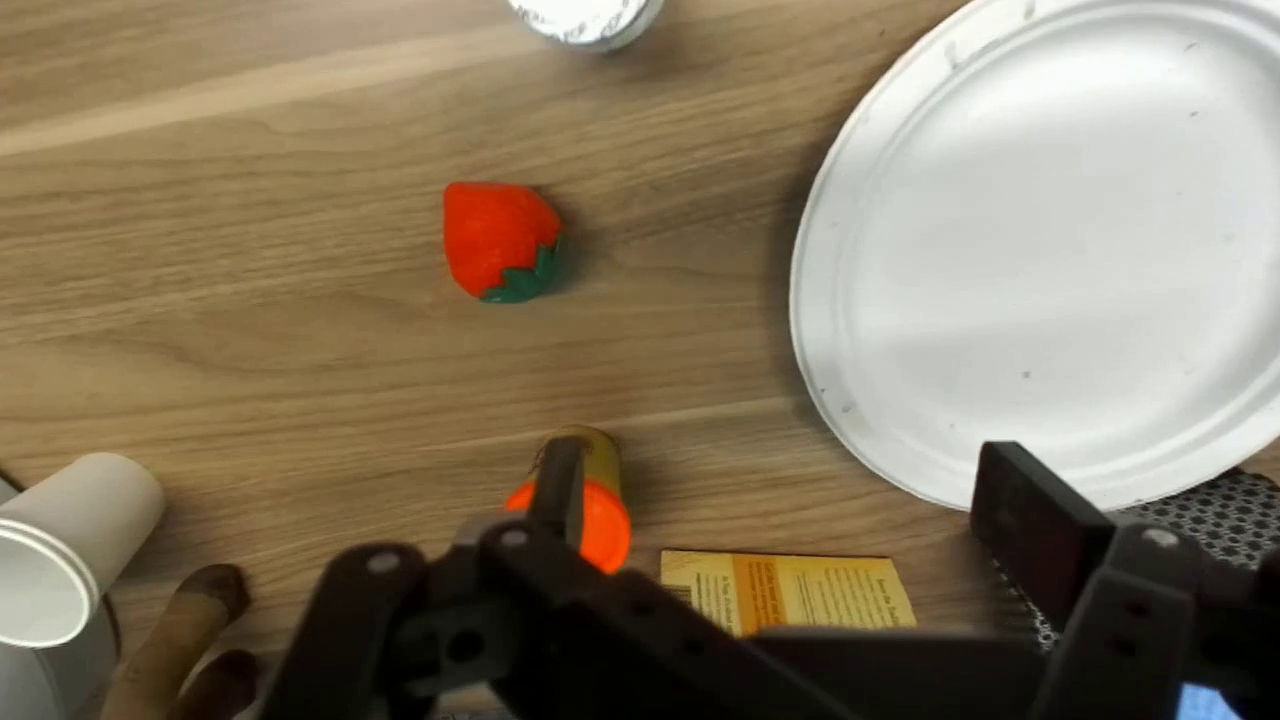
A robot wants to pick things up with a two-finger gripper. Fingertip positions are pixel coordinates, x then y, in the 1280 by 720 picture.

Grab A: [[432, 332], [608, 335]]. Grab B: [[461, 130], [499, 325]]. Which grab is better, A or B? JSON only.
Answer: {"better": "B", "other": "misses"}

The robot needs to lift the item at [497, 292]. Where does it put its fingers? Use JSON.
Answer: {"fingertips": [[423, 167], [581, 284]]}

